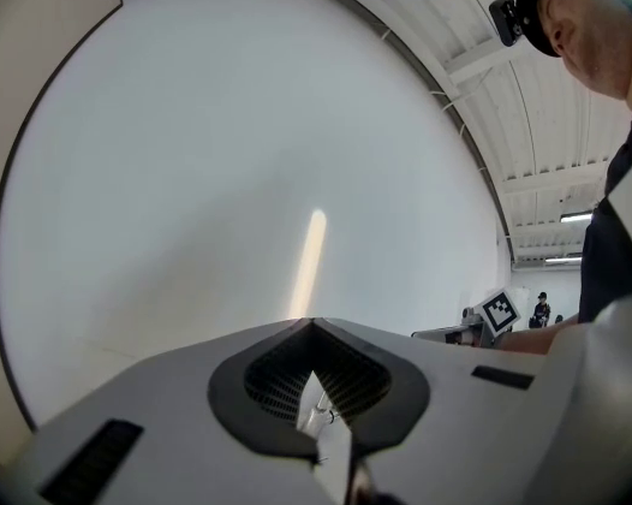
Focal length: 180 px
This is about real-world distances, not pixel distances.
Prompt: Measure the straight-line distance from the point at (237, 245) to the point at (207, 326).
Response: around 17.6 cm

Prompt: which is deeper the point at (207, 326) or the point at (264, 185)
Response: the point at (264, 185)

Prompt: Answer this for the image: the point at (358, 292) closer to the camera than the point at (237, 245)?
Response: no

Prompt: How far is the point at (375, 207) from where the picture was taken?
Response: around 57.1 cm

